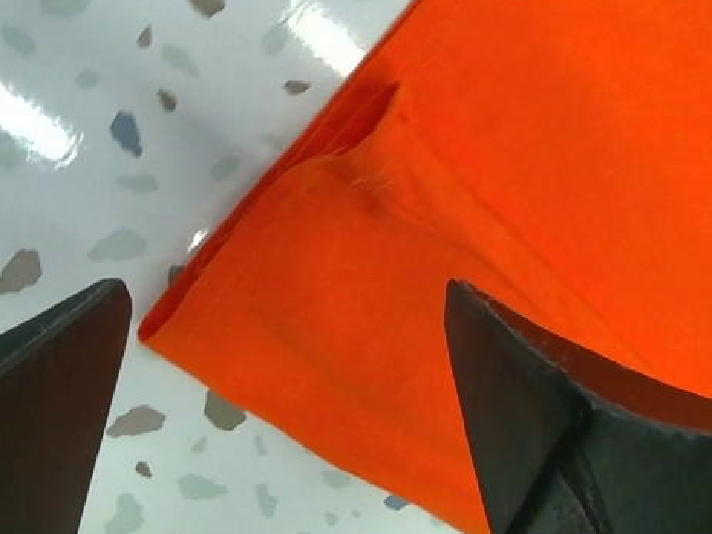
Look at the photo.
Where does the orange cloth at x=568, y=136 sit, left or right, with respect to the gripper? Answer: Right.
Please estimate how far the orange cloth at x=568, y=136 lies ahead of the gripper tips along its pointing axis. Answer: 95 mm.
